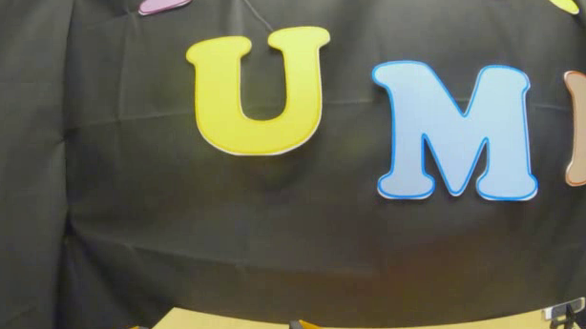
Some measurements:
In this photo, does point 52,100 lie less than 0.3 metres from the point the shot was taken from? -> nope
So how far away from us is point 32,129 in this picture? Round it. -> Depth: 0.64 metres.
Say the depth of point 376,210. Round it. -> The camera is 0.67 metres from point 376,210.
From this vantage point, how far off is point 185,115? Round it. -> Approximately 0.70 metres.
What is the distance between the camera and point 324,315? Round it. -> Point 324,315 sits about 0.68 metres away.
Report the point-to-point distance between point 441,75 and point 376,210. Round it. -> approx 0.40 metres
